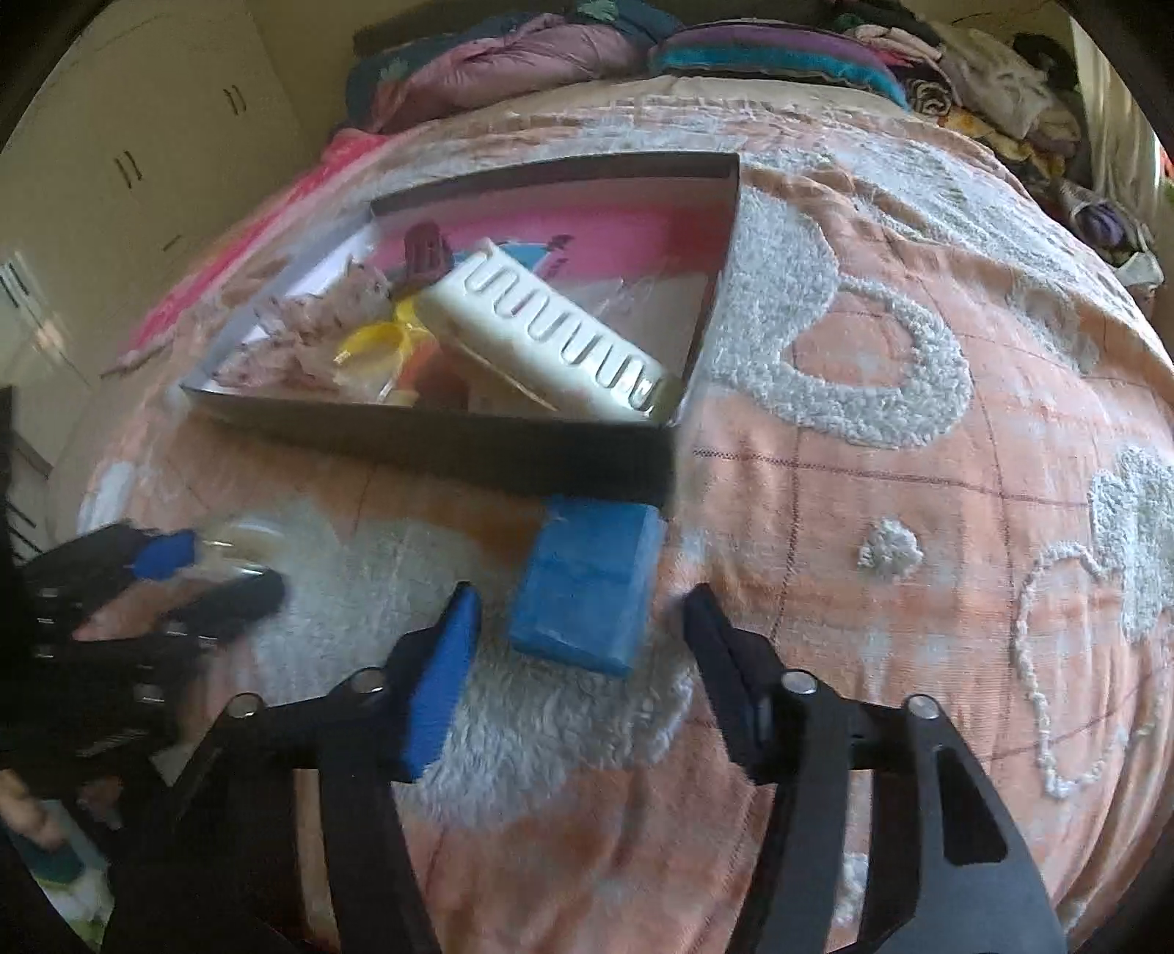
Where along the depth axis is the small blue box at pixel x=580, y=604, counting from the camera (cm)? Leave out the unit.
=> 10.1
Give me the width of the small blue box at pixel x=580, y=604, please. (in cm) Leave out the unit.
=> 3.1
